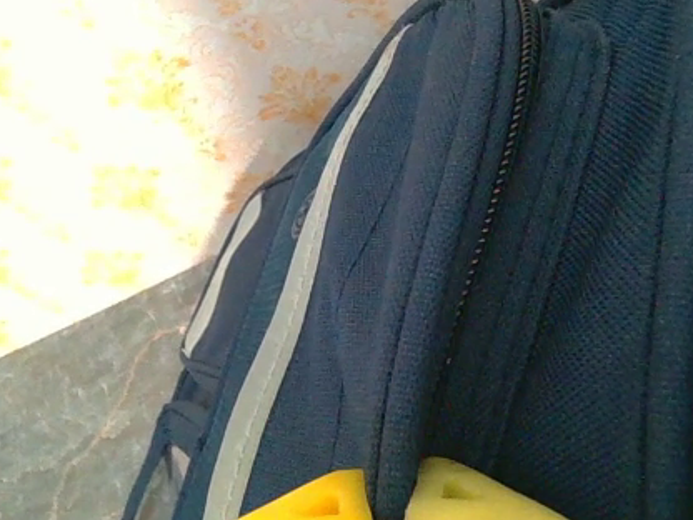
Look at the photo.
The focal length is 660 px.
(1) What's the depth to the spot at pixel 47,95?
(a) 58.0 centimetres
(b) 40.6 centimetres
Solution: (b) 40.6 centimetres
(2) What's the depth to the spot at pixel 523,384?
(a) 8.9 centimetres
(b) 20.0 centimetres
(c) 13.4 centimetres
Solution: (a) 8.9 centimetres
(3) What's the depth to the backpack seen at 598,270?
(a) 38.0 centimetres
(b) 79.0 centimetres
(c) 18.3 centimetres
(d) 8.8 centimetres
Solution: (d) 8.8 centimetres
